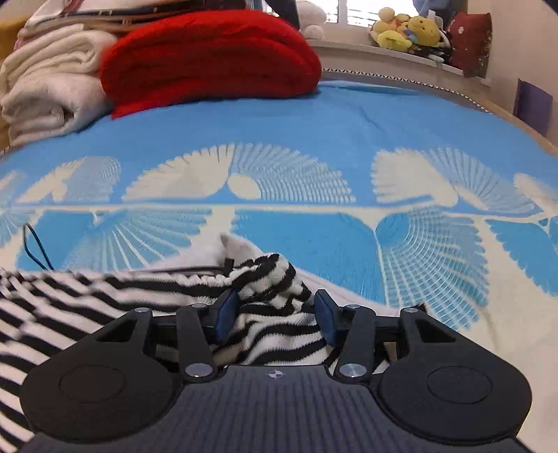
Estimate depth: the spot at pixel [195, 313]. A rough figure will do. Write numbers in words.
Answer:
Eighty-seven millimetres.
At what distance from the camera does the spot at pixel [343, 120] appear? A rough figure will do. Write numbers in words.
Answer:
Four hundred forty-nine millimetres.
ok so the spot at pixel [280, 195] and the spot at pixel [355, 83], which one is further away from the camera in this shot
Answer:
The spot at pixel [355, 83].
